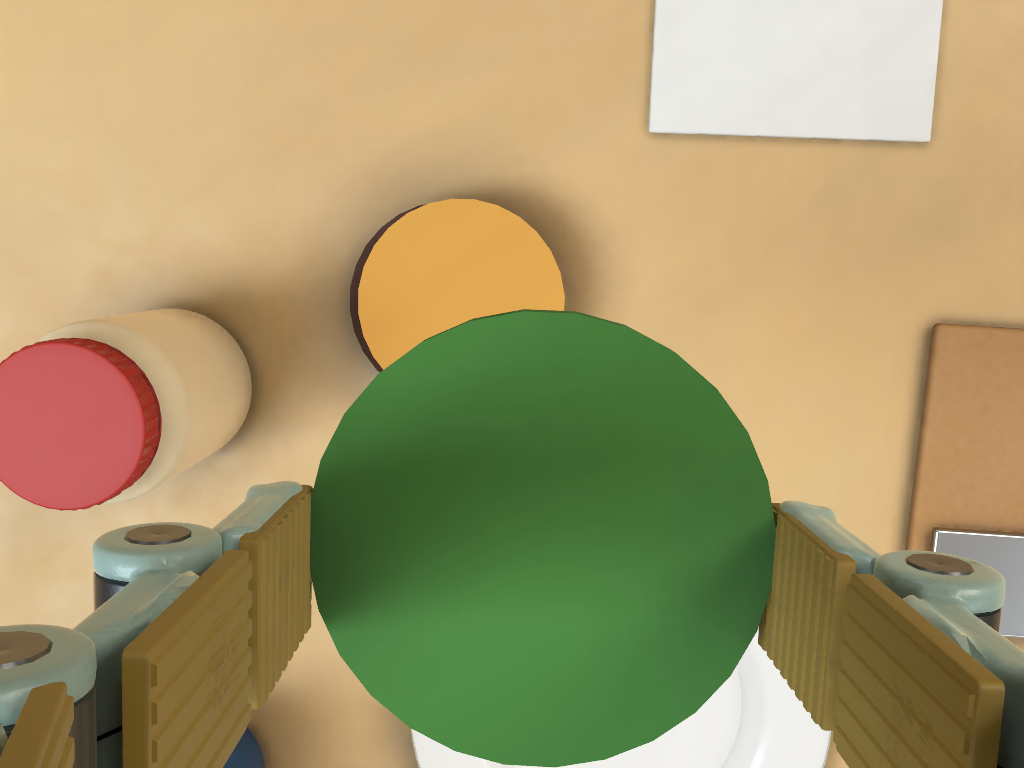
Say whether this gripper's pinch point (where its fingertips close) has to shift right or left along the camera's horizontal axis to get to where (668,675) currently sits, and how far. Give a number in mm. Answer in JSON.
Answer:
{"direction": "right", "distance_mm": 28}

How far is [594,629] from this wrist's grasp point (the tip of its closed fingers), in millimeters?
22

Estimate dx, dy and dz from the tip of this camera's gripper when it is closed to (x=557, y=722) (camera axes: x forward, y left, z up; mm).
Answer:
(19, -4, -31)

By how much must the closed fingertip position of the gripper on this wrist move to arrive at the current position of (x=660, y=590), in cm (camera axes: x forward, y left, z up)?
(1.4, -2.6, -0.2)

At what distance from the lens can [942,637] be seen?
13.9cm

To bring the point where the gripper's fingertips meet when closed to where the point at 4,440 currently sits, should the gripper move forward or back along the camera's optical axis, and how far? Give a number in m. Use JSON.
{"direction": "forward", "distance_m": 0.194}

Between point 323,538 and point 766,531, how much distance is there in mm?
94

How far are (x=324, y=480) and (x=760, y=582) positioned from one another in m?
0.095

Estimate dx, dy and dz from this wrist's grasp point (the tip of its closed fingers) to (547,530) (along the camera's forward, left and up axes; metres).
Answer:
(0.014, -0.002, 0.011)

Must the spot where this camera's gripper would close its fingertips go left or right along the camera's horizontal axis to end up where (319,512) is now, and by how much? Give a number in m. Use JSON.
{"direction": "left", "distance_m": 0.047}

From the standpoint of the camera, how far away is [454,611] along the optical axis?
0.212 meters

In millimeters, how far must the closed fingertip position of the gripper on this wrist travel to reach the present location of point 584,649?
24

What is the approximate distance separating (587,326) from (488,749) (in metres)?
0.095

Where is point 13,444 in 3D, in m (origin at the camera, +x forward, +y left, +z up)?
(0.390, 0.197, -0.024)

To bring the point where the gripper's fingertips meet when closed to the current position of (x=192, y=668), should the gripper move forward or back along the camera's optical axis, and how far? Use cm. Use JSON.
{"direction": "back", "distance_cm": 5.8}

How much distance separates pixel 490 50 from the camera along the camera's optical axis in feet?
1.609

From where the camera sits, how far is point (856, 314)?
0.503m

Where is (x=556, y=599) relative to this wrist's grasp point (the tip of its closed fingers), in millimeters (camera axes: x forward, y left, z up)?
(15, -4, -4)

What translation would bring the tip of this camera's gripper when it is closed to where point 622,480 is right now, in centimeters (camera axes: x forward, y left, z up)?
(1.2, -1.7, 2.2)

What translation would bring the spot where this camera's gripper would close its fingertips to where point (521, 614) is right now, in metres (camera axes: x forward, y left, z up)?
(0.016, 0.004, -0.007)
